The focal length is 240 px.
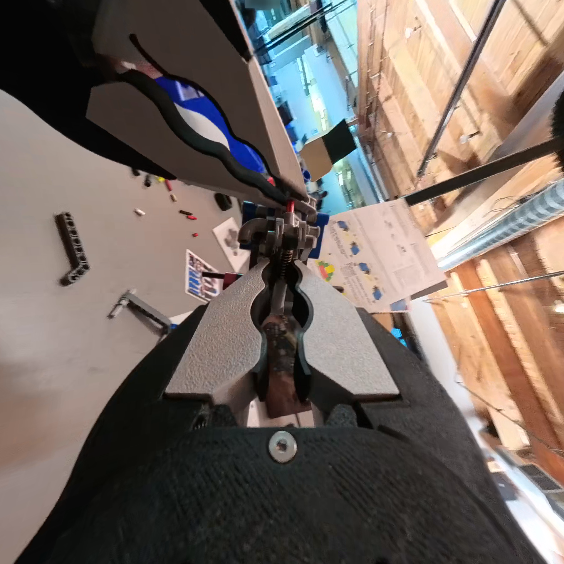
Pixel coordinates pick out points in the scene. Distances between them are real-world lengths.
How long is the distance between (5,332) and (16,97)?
14.1cm

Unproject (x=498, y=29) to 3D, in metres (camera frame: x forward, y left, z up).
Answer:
(2.738, -2.500, 2.924)

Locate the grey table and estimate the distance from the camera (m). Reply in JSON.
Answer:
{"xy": [45, 335], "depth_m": 0.172}

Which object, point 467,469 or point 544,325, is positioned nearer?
point 467,469

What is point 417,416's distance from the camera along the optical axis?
59 millimetres

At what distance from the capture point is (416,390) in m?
0.064

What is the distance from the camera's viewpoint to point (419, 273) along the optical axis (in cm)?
66.8

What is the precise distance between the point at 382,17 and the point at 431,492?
7193mm

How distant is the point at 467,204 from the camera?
3.331 meters

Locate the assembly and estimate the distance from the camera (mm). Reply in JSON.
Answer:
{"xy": [280, 232], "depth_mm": 124}

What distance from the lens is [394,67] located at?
4.911m

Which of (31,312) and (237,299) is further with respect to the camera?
(31,312)

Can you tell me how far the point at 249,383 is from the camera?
70mm

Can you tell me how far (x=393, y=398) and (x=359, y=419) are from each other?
0.037 feet

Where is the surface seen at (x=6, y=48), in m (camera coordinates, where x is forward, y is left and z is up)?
(0.084, 0.098, 0.083)

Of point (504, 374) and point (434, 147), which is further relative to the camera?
point (504, 374)

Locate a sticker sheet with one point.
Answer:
(198, 277)

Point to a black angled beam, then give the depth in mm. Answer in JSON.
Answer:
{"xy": [71, 247], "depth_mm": 204}

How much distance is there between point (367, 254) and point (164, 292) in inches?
20.49

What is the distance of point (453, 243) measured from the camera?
4083 millimetres

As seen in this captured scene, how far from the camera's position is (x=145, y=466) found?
4.7 centimetres
